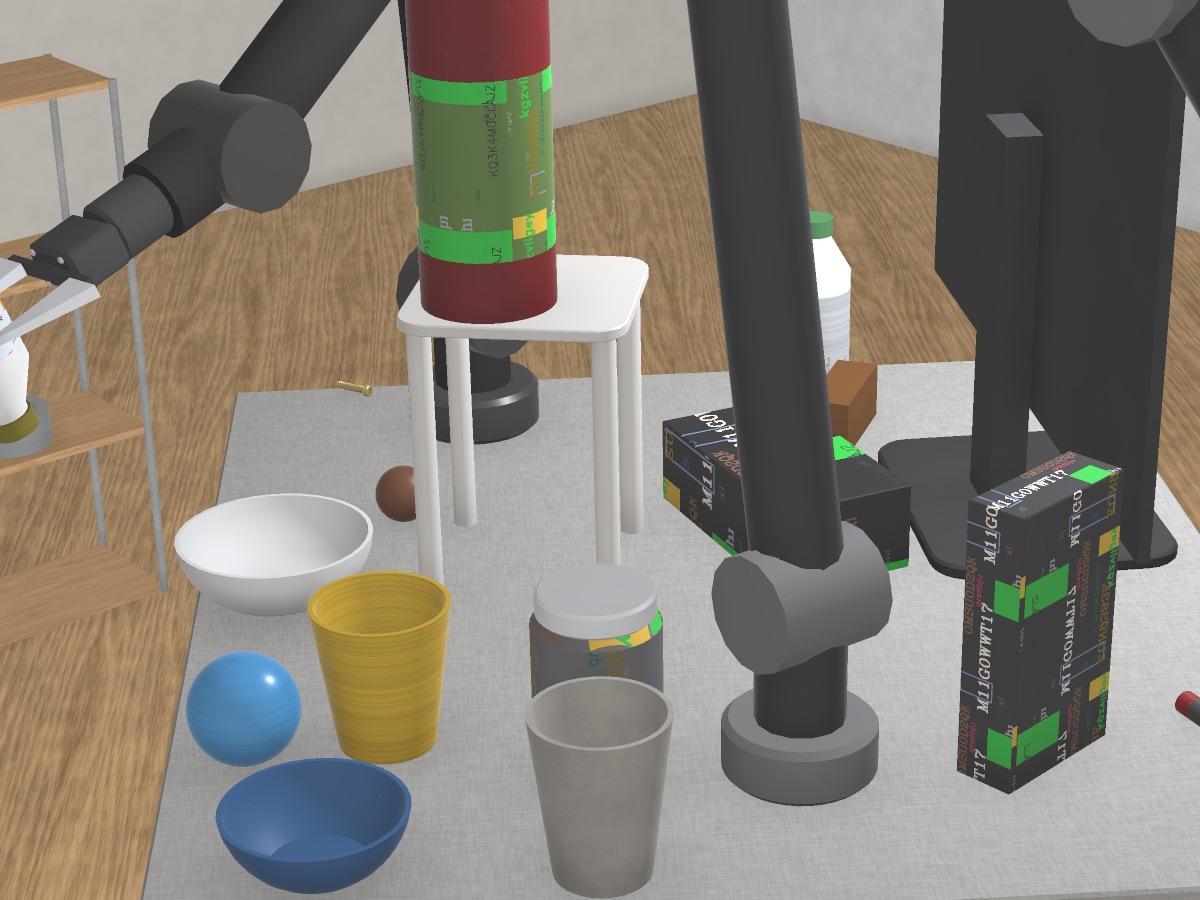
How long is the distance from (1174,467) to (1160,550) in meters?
2.19

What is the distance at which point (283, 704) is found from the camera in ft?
4.60

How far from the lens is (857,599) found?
4.425 feet

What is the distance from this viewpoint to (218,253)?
480.6cm

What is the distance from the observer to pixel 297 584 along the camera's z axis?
1.56m

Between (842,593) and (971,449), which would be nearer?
(842,593)

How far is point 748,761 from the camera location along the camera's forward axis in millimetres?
1375

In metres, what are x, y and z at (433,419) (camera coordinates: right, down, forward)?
(-0.107, -0.020, 1.573)

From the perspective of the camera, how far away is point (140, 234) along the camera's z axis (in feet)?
5.25

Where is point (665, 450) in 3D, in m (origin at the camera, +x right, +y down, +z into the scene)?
(0.047, 0.000, 1.741)

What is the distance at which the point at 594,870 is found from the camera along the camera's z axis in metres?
1.29

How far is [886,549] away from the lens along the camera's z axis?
64.46 inches

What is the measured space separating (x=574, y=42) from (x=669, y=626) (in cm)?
408.0

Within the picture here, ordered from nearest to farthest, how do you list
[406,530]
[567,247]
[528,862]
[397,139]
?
1. [528,862]
2. [406,530]
3. [567,247]
4. [397,139]

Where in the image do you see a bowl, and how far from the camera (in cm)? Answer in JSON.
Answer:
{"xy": [272, 550], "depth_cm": 166.6}

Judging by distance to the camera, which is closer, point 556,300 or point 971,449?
point 556,300

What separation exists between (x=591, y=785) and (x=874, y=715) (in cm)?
21.7

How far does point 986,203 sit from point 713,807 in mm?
504
